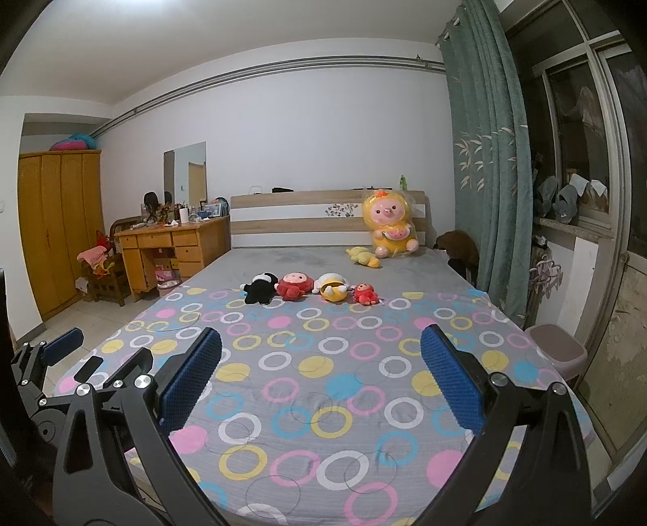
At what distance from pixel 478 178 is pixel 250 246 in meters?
2.02

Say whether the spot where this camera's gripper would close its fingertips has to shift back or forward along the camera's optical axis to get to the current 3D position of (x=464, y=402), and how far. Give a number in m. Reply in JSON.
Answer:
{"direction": "back", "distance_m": 0.048}

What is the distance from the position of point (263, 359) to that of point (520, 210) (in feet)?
4.55

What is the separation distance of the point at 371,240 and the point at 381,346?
1372 mm

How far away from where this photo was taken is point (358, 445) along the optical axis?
0.45 m

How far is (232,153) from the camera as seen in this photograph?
2122mm

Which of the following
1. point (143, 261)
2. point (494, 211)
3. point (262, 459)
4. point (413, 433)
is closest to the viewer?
point (262, 459)

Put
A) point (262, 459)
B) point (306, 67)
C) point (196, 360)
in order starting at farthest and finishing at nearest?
point (306, 67) → point (262, 459) → point (196, 360)

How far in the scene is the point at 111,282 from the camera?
75.65 inches

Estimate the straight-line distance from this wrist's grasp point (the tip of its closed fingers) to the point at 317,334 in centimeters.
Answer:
82.7

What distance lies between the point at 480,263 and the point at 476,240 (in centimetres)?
23.1

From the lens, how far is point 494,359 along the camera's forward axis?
0.64m

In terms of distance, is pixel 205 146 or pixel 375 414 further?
pixel 205 146

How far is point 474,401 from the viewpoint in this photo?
7.5 centimetres

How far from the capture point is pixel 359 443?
45.1cm

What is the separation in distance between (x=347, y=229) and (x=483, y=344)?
1.53m

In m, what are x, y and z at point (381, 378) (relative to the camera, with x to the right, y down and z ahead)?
(0.169, 0.348, 0.664)

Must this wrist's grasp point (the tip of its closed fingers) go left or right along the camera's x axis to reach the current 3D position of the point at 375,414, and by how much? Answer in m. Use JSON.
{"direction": "right", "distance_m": 0.129}

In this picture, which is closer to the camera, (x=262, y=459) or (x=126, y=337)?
(x=262, y=459)

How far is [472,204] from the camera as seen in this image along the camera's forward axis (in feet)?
5.43

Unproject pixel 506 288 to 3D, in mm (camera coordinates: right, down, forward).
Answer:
(1086, 165, 1186)

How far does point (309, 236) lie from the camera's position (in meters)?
2.16

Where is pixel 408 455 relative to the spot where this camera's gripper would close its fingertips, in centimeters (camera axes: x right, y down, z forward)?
(18.4, 38.9, 26.7)

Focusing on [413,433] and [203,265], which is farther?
[203,265]

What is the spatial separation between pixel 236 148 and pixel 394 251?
1.72 meters

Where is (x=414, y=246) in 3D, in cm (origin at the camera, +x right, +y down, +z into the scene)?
(66.7, -10.3, 175.6)

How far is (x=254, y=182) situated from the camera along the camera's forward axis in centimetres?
217.8
